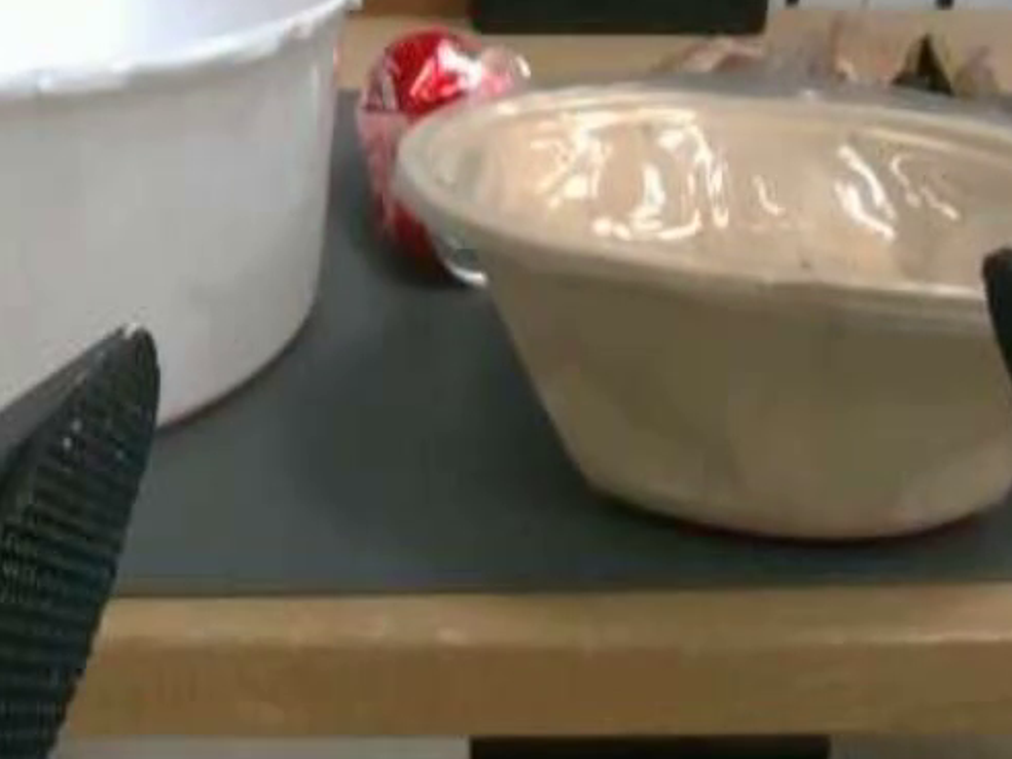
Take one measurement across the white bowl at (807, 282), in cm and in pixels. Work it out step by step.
Real size ~ 13.0 cm
Edge pixels: (800, 534), (813, 96)
Size in pixels = sqrt((813 - 800)**2 + (534 - 96)**2) = 438 px
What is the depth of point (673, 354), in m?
0.227
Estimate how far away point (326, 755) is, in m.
1.059
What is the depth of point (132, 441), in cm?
10.9
